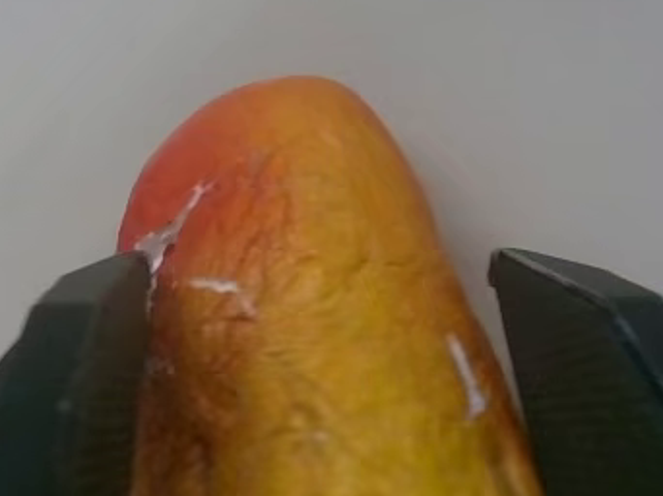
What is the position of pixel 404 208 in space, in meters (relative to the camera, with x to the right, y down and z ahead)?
(0.009, -0.005, 0.098)

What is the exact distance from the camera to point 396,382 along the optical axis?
0.270 ft

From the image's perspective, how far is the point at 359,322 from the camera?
0.281 ft

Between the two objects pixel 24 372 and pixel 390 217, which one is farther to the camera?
pixel 390 217

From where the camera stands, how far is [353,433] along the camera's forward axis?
0.08 metres

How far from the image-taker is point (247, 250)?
91 mm

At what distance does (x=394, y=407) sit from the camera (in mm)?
81

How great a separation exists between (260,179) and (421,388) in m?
0.03

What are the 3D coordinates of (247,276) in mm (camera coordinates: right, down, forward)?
(-10, 3, 90)

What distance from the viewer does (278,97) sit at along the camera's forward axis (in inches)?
4.16

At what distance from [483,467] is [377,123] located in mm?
51

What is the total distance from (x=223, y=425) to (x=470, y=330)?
1.18 inches

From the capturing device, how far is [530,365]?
0.09 meters

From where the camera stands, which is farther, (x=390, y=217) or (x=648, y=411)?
(x=390, y=217)

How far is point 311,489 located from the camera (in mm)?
77

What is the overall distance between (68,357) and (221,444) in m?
0.02

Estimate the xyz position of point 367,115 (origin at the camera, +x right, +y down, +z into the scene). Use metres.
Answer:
(0.005, -0.019, 0.109)

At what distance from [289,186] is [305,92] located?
2.0 centimetres

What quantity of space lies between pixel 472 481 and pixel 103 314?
0.04 meters

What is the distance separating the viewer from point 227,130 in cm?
10.4

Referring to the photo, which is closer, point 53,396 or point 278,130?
point 53,396
